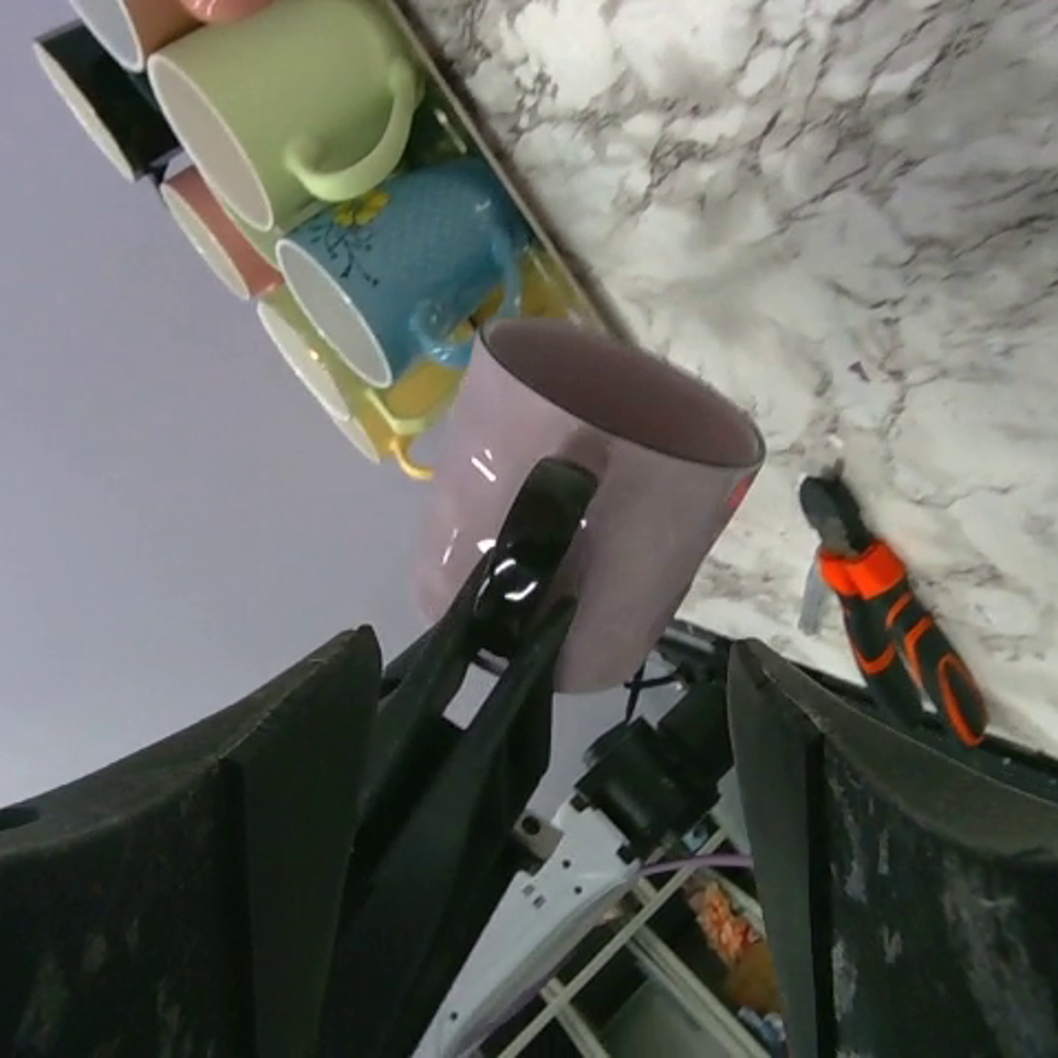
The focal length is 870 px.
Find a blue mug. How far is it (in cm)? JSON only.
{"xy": [393, 265], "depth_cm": 38.3}
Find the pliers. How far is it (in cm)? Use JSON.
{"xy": [909, 660], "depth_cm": 39.2}
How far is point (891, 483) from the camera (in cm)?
34.9
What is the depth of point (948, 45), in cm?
21.0
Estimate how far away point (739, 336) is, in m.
0.36
